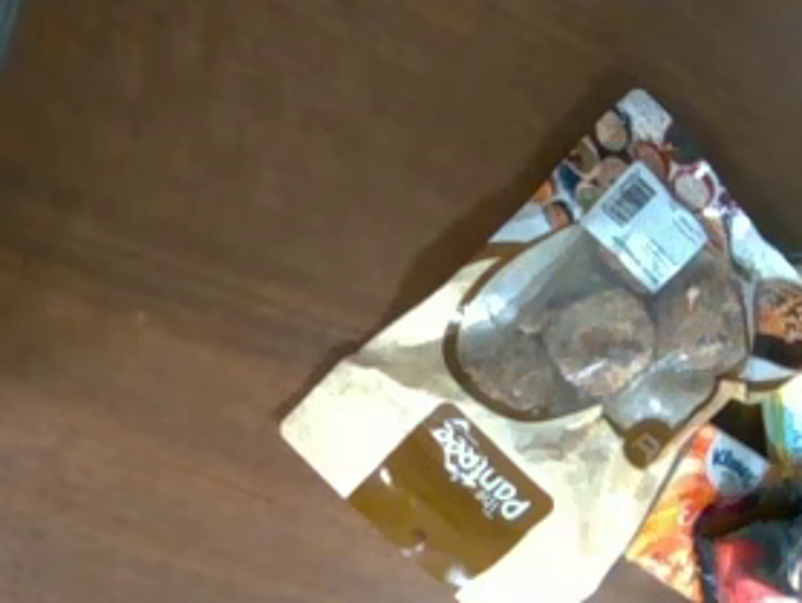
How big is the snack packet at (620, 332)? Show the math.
Physical span ≈ 22.3 cm
Opposite edges: (395, 543), (745, 216)
Span in pixels = √((745 - 395)² + (543 - 216)²) = 479 px
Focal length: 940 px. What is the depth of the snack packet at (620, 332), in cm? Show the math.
Depth = focal length × physical span / span in pixels = 940 × 22.3 / 479 = 43.8 cm
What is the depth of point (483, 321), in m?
0.426
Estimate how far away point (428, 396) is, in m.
0.422
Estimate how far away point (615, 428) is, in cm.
43.0
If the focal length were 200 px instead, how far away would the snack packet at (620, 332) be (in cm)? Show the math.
Depth = focal length × physical span / span in pixels = 200 × 22.3 / 479 = 9.3 cm
